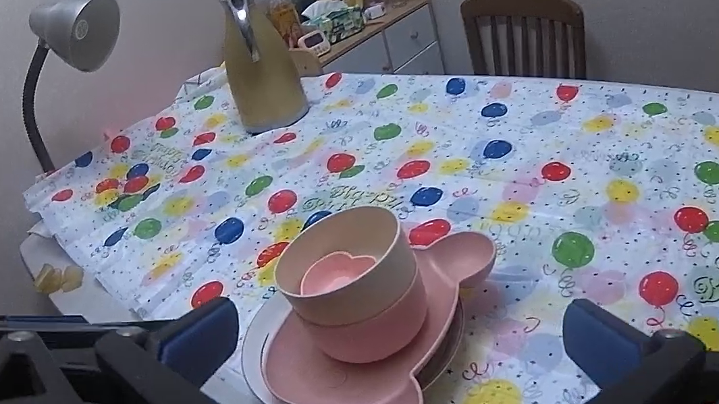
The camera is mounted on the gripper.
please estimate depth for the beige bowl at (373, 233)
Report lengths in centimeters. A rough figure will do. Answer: approximately 43cm
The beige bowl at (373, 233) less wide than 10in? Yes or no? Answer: yes
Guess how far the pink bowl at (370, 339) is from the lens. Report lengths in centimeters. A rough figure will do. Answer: approximately 38cm
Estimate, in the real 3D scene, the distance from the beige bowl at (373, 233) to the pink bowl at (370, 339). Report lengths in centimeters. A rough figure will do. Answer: approximately 9cm
